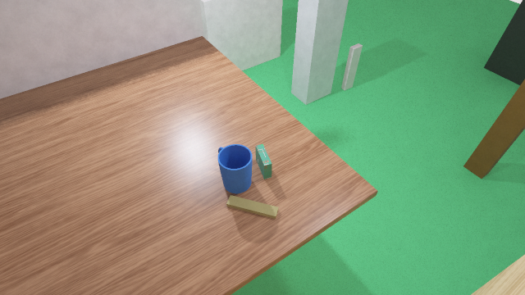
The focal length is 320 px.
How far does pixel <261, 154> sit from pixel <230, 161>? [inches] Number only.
3.9
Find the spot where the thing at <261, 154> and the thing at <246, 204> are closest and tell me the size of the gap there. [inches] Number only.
3.7
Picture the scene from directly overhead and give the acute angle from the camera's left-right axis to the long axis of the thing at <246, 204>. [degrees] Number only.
17
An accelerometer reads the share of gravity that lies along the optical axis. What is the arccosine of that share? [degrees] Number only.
43
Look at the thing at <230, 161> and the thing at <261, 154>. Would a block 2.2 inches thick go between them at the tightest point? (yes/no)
no
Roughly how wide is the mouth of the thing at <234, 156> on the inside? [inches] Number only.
3.6
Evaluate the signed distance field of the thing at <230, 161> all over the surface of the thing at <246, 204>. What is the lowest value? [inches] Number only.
0.6
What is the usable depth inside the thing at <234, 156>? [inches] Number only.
4.7
